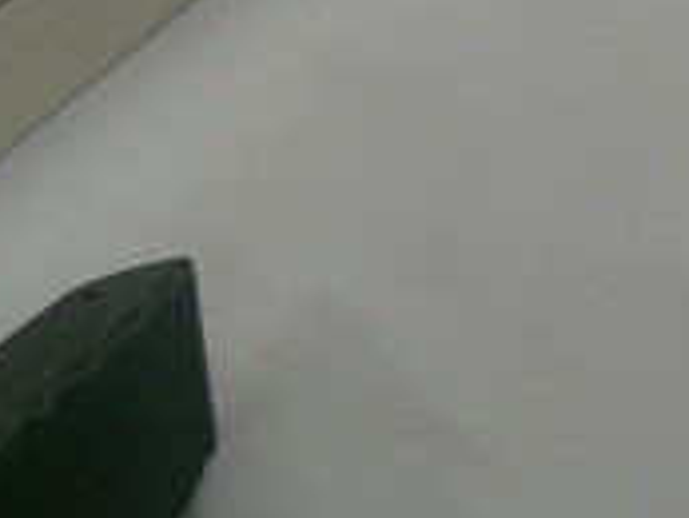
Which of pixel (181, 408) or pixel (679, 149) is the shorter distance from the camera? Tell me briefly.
Looking at pixel (181, 408) and pixel (679, 149), the camera sits closer to pixel (181, 408).
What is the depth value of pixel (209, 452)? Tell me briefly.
The depth of pixel (209, 452) is 10.1 centimetres.
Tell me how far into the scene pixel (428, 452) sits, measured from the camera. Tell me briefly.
The distance between the lens and pixel (428, 452) is 9.7 centimetres.
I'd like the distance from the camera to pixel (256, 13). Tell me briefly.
The z-distance from the camera to pixel (256, 13) is 13.0 centimetres.
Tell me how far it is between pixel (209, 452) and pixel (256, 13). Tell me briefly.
The distance from pixel (209, 452) to pixel (256, 13) is 6.4 centimetres.
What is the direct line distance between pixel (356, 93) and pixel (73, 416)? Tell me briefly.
Between pixel (356, 93) and pixel (73, 416), the distance is 6.5 centimetres.
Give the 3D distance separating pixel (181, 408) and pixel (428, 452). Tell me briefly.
Pixel (428, 452) lies at a distance from pixel (181, 408) of about 2.8 centimetres.
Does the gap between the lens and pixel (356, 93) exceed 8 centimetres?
Yes.
